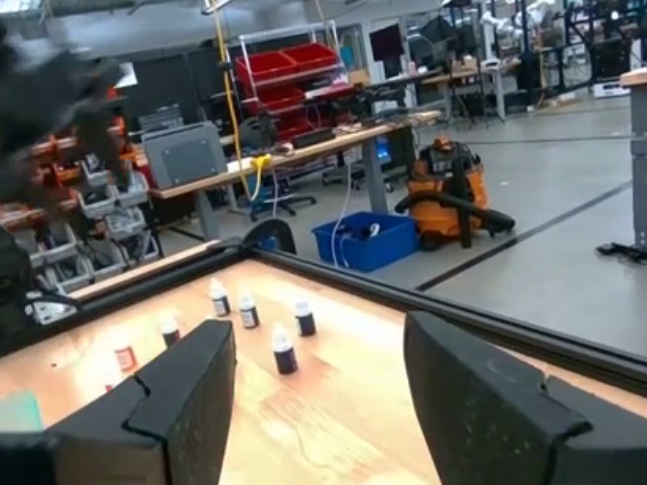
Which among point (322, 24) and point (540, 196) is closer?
point (540, 196)

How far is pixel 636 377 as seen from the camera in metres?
0.364

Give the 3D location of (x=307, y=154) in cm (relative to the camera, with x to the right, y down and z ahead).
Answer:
(-9.6, -47.3, 273.4)

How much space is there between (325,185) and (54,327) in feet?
13.542

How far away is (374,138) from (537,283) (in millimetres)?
1322

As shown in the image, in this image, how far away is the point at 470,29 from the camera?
545.9 centimetres

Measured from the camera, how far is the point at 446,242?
10.168ft

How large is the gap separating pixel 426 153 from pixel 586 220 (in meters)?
0.974

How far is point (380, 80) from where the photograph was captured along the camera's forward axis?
4.942 metres

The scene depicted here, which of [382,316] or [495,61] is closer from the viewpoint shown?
[382,316]

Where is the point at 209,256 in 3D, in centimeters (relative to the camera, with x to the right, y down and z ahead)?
(-19.3, 2.4, 83.7)

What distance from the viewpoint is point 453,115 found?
6065 millimetres

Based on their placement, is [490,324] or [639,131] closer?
[490,324]

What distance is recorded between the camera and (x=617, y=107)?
18.716 ft

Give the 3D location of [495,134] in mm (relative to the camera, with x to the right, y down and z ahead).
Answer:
(1832, -1167, 5655)

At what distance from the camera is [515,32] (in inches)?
219.72

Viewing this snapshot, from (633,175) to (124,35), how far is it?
4376mm

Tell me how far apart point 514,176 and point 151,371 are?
4459mm

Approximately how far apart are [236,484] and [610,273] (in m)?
2.392

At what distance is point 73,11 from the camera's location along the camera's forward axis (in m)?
4.517

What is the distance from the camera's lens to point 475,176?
2.976 meters

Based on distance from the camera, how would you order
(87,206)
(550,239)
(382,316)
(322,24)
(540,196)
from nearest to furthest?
(382,316) < (87,206) < (550,239) < (540,196) < (322,24)

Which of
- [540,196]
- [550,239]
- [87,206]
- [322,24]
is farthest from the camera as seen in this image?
[322,24]
